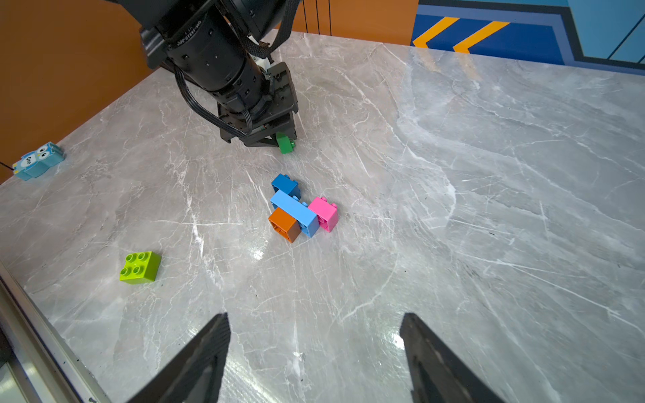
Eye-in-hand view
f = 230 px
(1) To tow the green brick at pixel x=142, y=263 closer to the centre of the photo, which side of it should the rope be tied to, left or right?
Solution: Right
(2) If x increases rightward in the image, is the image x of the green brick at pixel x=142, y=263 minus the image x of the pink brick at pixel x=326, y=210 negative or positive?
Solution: Negative
